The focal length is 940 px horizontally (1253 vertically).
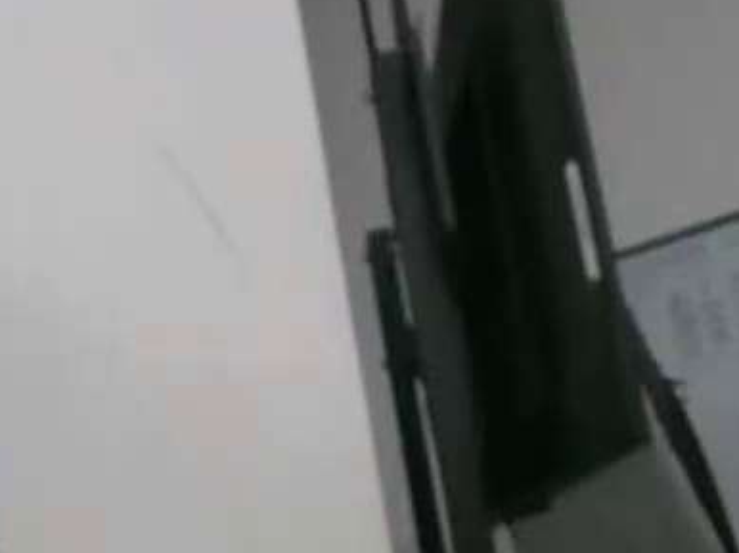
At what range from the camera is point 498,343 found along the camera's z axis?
40.49 inches

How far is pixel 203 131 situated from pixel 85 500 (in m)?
0.280

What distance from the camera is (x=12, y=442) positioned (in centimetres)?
81.1

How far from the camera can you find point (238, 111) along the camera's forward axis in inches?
34.82

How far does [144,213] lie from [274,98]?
0.148 metres

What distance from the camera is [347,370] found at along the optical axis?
84.1cm

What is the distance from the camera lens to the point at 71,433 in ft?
2.674

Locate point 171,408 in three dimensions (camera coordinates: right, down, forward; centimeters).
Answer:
(-17.9, 9.0, 82.5)

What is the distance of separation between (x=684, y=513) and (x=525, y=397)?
0.923 metres

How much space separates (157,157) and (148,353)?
0.464 ft

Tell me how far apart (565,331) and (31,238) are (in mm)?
499

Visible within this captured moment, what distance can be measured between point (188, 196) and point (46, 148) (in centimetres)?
14.2

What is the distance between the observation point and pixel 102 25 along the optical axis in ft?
2.937

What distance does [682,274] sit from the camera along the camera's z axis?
9.319 ft

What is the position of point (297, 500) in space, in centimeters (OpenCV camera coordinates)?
(-6.4, 15.0, 81.5)

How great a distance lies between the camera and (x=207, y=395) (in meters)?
0.829

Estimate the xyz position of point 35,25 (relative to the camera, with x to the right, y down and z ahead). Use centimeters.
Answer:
(-32.6, -18.3, 89.2)

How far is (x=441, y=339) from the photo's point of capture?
0.980m
